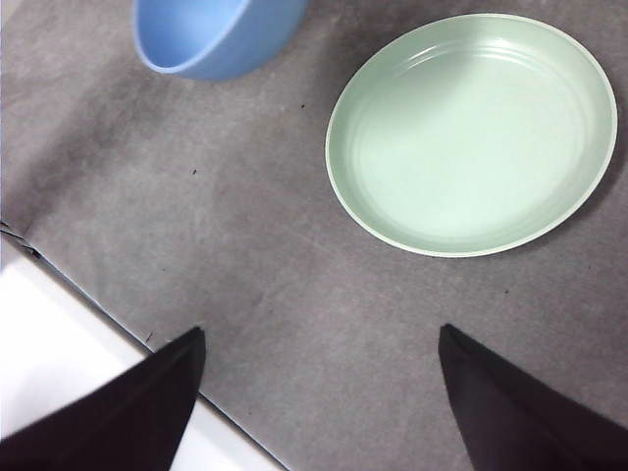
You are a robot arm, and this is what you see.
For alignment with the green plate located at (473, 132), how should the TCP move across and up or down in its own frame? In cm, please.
Right: 11.7 cm, up: 2.1 cm

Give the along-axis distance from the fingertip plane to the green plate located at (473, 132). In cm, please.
24.4 cm

